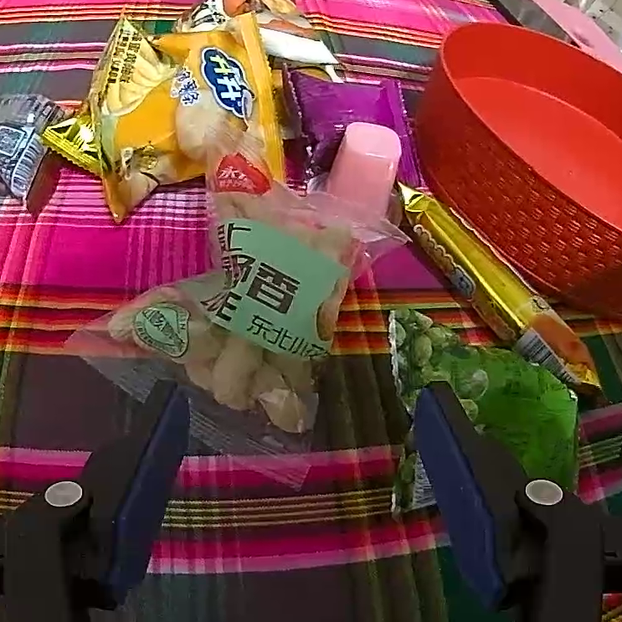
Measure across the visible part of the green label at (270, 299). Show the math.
Physical size: about 3.3 cm
Opposite edges: (260, 344), (286, 233)
Apparent size = sqrt((286 - 260)^2 + (344 - 233)^2) = 114 px
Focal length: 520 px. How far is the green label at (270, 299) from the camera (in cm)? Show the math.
Distance from the camera = focal length * physical size / apparent size = 520 * 3.3 / 114 = 15.1 cm
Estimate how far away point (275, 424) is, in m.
0.162
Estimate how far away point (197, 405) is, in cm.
16.8
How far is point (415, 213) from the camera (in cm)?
21.9
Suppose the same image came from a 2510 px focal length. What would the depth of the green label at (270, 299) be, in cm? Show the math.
Distance from the camera = focal length * physical size / apparent size = 2510 * 3.3 / 114 = 72.7 cm
